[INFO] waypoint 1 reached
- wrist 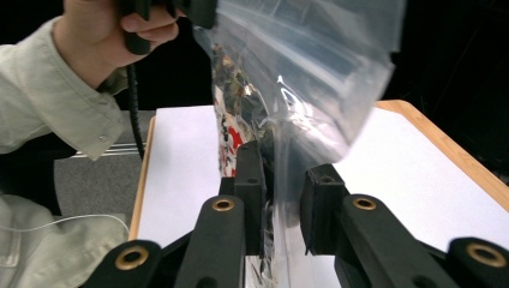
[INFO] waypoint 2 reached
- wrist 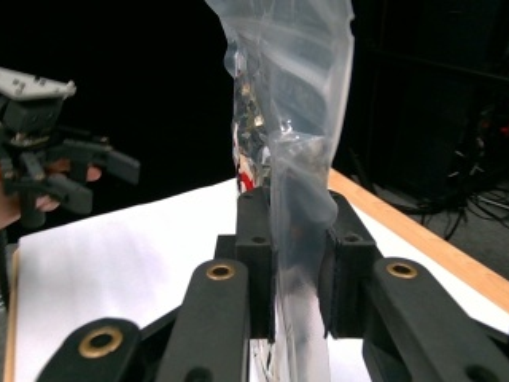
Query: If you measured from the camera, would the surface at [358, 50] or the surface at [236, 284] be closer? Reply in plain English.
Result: Depth-wise, of the surface at [358, 50] and the surface at [236, 284], the nearer is the surface at [236, 284].
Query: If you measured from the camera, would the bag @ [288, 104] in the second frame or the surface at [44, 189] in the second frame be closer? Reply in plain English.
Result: Of the bag @ [288, 104] in the second frame and the surface at [44, 189] in the second frame, the lower depth value goes to the bag @ [288, 104] in the second frame.
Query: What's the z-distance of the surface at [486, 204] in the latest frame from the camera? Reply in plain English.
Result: The surface at [486, 204] in the latest frame appears at a camera distance of 178.6 centimetres.
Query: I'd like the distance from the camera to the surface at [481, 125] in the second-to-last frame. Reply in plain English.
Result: The surface at [481, 125] in the second-to-last frame has a depth from the camera of 133.0 centimetres.
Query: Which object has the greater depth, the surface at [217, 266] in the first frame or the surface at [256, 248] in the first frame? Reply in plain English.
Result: Ranking the surface at [217, 266] in the first frame and the surface at [256, 248] in the first frame by depth, the farther comes out as the surface at [256, 248] in the first frame.
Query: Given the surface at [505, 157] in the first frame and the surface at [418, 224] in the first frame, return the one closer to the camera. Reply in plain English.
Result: Looking at the surface at [505, 157] in the first frame and the surface at [418, 224] in the first frame, the camera sits closer to the surface at [418, 224] in the first frame.
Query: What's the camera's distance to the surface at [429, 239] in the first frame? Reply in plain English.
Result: The distance from the camera to the surface at [429, 239] in the first frame is 33.1 centimetres.
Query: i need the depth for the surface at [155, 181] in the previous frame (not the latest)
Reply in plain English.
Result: The z-distance from the camera to the surface at [155, 181] in the previous frame (not the latest) is 37.6 centimetres.
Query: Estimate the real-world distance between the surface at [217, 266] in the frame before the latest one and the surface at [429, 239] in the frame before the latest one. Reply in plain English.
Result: The 3D distance between the surface at [217, 266] in the frame before the latest one and the surface at [429, 239] in the frame before the latest one comes to 37.7 centimetres.
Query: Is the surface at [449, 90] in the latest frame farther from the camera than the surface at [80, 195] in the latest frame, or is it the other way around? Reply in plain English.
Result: As for the surface at [449, 90] in the latest frame and the surface at [80, 195] in the latest frame, the farther away is the surface at [449, 90] in the latest frame.
